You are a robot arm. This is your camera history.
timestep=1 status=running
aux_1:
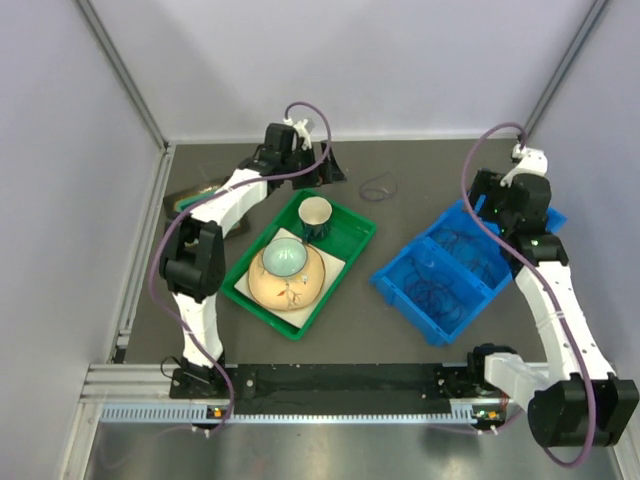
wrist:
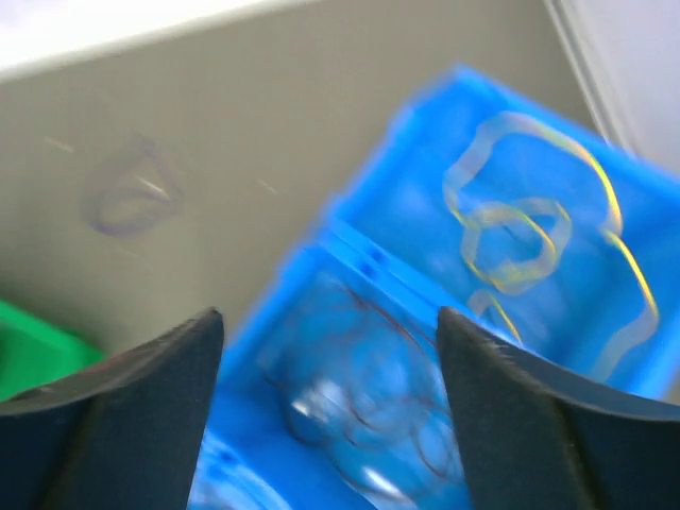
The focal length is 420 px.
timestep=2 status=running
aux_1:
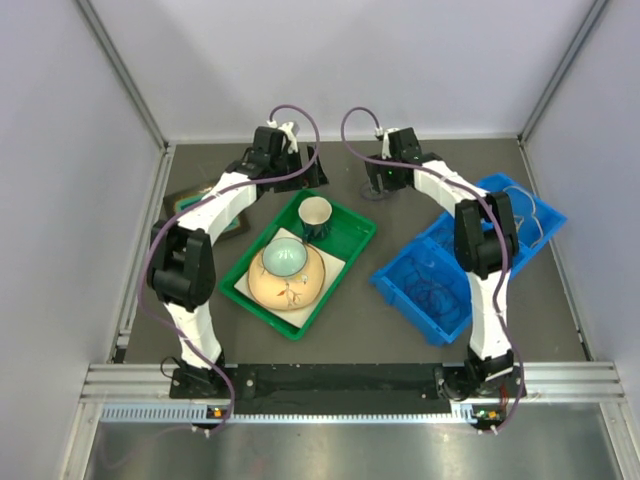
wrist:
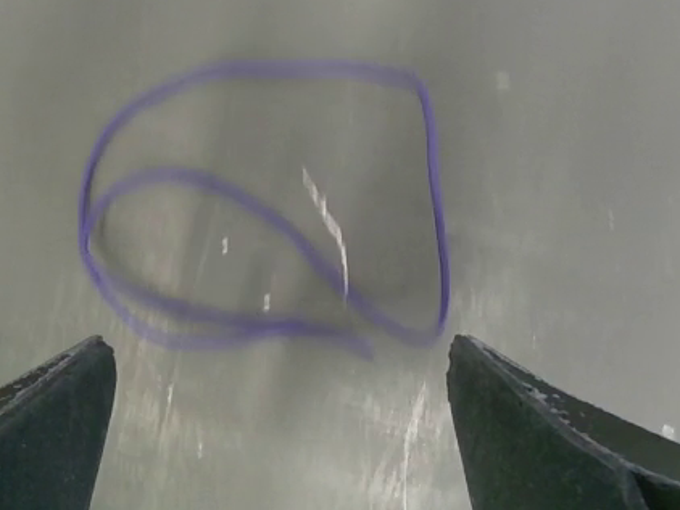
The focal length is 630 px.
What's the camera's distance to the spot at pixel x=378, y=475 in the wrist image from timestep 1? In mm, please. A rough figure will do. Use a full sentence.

Looking through the camera, the spot at pixel x=378, y=475 in the wrist image from timestep 1 is about 331 millimetres away.

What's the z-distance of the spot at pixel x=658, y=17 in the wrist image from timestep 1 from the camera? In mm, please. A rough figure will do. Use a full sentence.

The range from the camera to the spot at pixel x=658, y=17 in the wrist image from timestep 1 is 354 millimetres.

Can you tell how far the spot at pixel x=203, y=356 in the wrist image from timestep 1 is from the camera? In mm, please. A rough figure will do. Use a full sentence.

The distance from the camera to the spot at pixel x=203, y=356 in the wrist image from timestep 1 is 126 millimetres.

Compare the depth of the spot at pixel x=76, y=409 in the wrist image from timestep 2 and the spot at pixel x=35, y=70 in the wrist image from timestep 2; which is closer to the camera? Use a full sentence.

From the camera's viewpoint, the closer of the spot at pixel x=76, y=409 in the wrist image from timestep 2 and the spot at pixel x=35, y=70 in the wrist image from timestep 2 is the spot at pixel x=76, y=409 in the wrist image from timestep 2.

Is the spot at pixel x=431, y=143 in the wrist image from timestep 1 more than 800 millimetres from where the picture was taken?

No.

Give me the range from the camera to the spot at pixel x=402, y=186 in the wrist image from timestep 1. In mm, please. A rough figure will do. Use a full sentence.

The camera sees the spot at pixel x=402, y=186 in the wrist image from timestep 1 at a depth of 389 millimetres.

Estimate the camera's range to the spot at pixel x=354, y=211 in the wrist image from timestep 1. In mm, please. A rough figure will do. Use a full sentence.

Along the camera's viewing axis, the spot at pixel x=354, y=211 in the wrist image from timestep 1 is 347 millimetres out.

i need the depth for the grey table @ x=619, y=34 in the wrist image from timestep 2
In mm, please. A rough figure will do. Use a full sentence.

The distance from the camera to the grey table @ x=619, y=34 in the wrist image from timestep 2 comes out to 180 millimetres.

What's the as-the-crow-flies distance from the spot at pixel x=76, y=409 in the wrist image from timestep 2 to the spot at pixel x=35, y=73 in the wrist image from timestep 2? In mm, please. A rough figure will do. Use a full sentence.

A string stretched from the spot at pixel x=76, y=409 in the wrist image from timestep 2 to the spot at pixel x=35, y=73 in the wrist image from timestep 2 would measure 108 millimetres.

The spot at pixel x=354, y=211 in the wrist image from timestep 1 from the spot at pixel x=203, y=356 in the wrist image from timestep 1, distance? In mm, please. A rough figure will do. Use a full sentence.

As the crow flies, the spot at pixel x=354, y=211 in the wrist image from timestep 1 to the spot at pixel x=203, y=356 in the wrist image from timestep 1 is 238 millimetres.

